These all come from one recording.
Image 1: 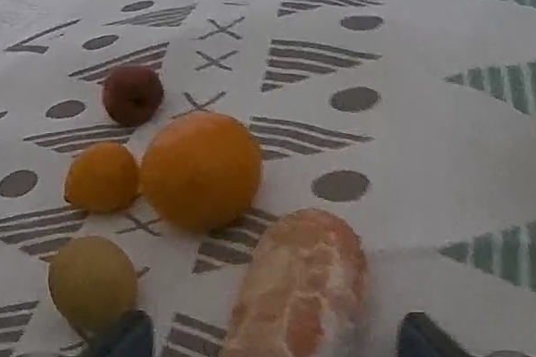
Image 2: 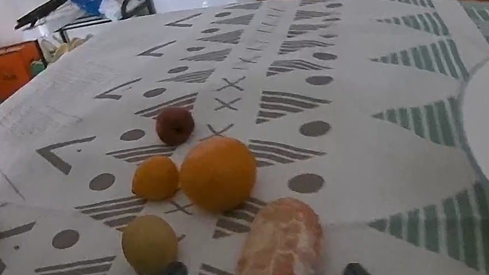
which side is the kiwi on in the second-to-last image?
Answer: Left.
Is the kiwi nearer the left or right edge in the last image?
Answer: Left.
